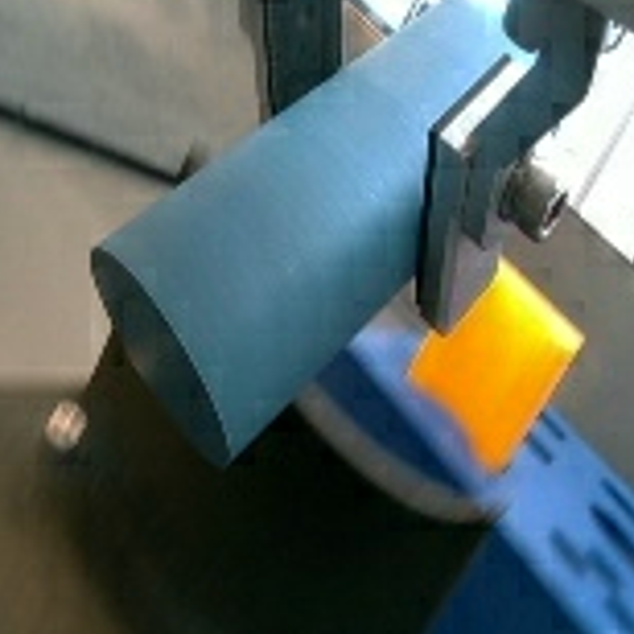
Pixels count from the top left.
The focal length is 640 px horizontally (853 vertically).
Determine whether the point at column 372, row 397 or the peg at pixel column 294, row 232 is closer to the camera. Answer in JSON. Answer: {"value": "peg at pixel column 294, row 232"}
What's the distance from my viewpoint to the point at column 166, row 232? Use metres. A rough figure will do. Answer in JSON. Answer: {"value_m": 0.11}
distance from camera to the point at column 376, row 146? Use metres. A rough figure will do. Answer in JSON. Answer: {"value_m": 0.12}
From the camera, how far is the point at column 30, row 508? Use metres. A rough figure will do. Answer in JSON. Answer: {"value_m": 0.16}
which one closer to camera, the point at column 409, row 84 or the point at column 129, row 96? Answer in JSON. Answer: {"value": "point at column 409, row 84"}
Does the gap between the lens and the point at column 109, row 430 exceed 0.4 m? Answer in JSON. Answer: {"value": false}
